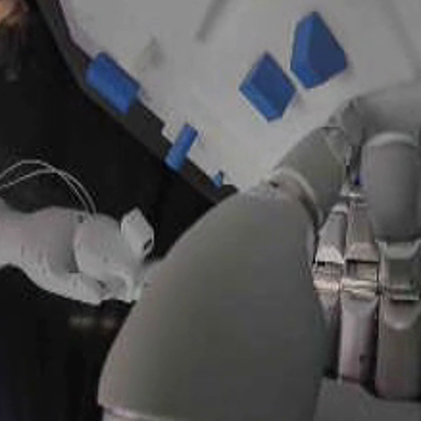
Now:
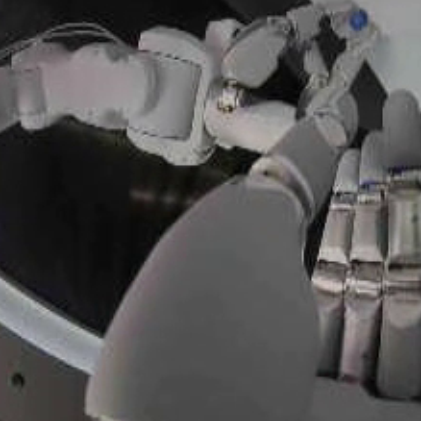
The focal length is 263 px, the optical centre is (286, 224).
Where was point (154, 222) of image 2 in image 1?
[92, 353]
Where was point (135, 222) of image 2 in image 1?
[74, 352]
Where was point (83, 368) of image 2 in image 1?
out of view
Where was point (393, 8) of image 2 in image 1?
[235, 170]
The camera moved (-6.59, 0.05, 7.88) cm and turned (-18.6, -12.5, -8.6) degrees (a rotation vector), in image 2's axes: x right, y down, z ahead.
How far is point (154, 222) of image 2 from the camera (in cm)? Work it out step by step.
Match in image 1: (92, 353)
Lens distortion: too large to triangulate
Depth ≈ 106.0 cm
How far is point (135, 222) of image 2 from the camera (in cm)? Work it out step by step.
Match in image 1: (74, 352)
Lens distortion: too large to triangulate
Depth ≈ 103.8 cm
